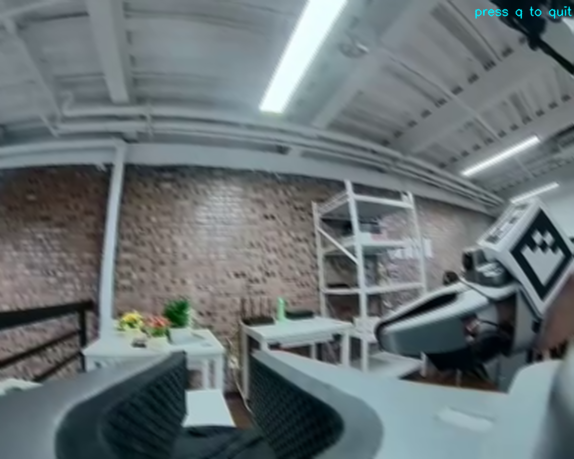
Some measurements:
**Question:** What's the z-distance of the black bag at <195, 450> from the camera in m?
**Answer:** Close to 0.26 meters.

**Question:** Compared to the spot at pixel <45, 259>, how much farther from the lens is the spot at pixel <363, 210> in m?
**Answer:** Just about 1.22 meters.

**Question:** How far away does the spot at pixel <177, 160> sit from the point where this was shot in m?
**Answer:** Approximately 2.06 meters.

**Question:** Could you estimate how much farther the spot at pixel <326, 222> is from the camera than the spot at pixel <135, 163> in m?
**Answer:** About 0.84 meters.

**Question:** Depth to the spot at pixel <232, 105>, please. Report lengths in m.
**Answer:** I'd estimate 2.18 meters.

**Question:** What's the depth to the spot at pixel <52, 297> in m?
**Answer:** Somewhere near 1.19 meters.

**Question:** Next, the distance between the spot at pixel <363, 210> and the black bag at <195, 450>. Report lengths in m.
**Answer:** About 2.46 meters apart.

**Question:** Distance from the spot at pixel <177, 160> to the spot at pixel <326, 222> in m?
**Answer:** 1.80 meters or so.

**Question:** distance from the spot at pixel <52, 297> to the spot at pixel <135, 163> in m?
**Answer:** Straight line: 1.56 meters.

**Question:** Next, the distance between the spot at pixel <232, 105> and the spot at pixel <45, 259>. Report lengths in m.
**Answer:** I get 2.46 meters.

